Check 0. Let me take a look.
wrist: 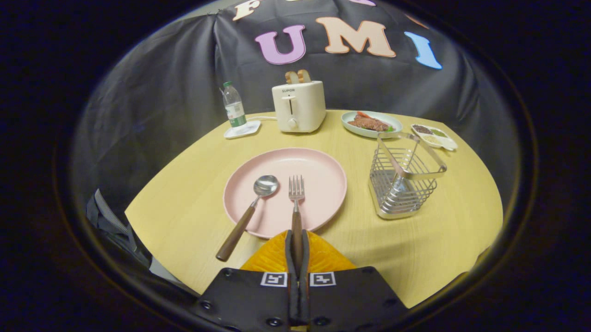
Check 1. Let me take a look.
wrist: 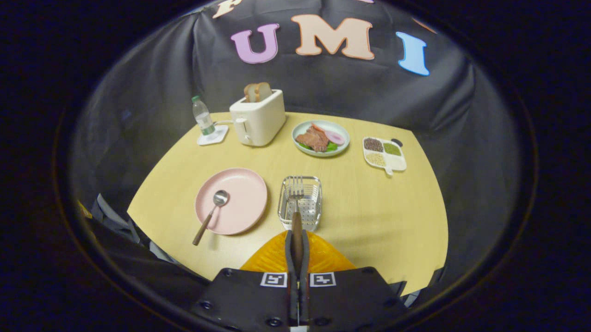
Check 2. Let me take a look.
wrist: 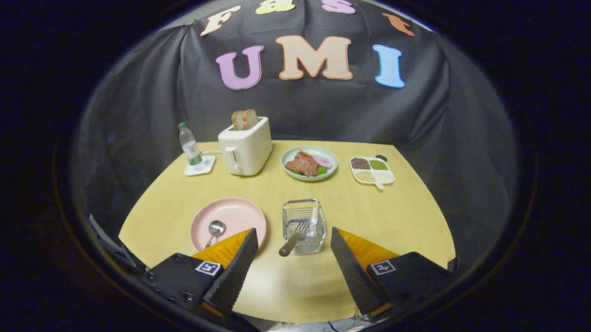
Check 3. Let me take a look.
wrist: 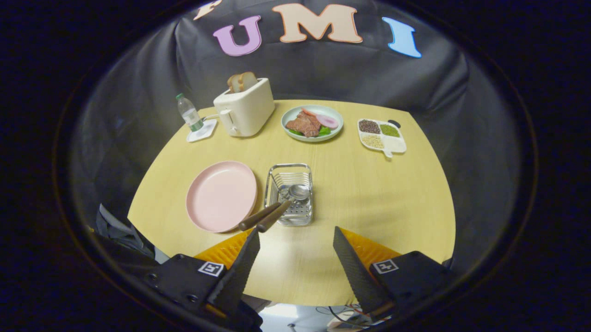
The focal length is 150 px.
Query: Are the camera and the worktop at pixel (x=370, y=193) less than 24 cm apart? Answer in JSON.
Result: {"value": false}
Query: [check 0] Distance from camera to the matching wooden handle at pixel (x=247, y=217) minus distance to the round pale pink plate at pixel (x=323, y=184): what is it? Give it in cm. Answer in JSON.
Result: {"value_cm": -7.6}
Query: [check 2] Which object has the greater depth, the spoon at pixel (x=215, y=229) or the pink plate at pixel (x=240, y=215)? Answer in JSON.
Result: {"value": "pink plate"}
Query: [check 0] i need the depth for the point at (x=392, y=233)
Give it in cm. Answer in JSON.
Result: {"value_cm": 16.4}
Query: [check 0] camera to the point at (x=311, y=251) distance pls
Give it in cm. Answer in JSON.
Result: {"value_cm": 9.7}
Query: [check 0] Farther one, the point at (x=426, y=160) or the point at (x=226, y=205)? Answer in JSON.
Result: {"value": "point at (x=426, y=160)"}
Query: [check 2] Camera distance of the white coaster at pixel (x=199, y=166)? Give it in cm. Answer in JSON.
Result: {"value_cm": 55.8}
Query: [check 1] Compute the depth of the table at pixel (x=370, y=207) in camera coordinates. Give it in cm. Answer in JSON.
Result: {"value_cm": 34.7}
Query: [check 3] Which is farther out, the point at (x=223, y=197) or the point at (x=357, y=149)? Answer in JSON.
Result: {"value": "point at (x=357, y=149)"}
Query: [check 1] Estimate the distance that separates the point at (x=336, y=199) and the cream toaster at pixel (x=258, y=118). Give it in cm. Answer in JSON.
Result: {"value_cm": 35.6}
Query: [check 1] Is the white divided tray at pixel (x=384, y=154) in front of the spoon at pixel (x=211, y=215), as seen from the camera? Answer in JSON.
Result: {"value": false}
